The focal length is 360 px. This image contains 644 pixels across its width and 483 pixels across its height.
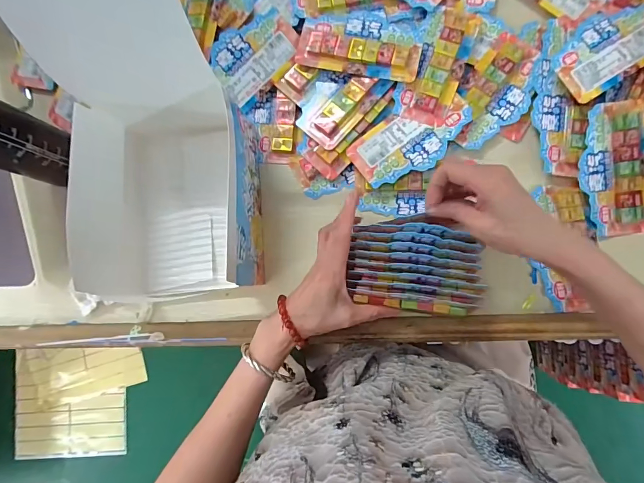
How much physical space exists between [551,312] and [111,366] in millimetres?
1186

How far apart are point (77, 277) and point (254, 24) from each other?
0.340 metres

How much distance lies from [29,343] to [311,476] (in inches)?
16.97

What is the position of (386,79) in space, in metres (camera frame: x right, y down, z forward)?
(0.078, -0.193, 0.420)

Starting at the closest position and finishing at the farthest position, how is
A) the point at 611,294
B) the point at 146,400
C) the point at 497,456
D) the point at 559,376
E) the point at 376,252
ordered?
the point at 497,456 → the point at 611,294 → the point at 376,252 → the point at 559,376 → the point at 146,400

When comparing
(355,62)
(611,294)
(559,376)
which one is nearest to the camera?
(611,294)

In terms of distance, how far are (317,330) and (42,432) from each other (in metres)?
1.357

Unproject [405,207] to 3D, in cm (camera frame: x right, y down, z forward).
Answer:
(10.2, -4.1, 42.6)

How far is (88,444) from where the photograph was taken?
112.1 cm

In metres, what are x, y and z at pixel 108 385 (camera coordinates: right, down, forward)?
(-0.636, 0.432, 1.121)

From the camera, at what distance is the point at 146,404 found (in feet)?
3.840

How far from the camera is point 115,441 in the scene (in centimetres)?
111.8

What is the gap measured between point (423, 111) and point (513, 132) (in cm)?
11.2

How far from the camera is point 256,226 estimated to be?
1.383 feet

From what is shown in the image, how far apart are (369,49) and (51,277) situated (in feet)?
1.623

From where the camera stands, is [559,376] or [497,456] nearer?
[497,456]

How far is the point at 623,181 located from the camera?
14.81 inches

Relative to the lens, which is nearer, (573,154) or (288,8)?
(573,154)

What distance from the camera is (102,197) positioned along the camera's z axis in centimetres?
40.0

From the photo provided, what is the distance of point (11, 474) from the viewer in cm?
123.9

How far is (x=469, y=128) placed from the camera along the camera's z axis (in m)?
0.413

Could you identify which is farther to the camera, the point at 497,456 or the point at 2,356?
the point at 2,356

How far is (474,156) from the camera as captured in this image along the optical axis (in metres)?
0.416
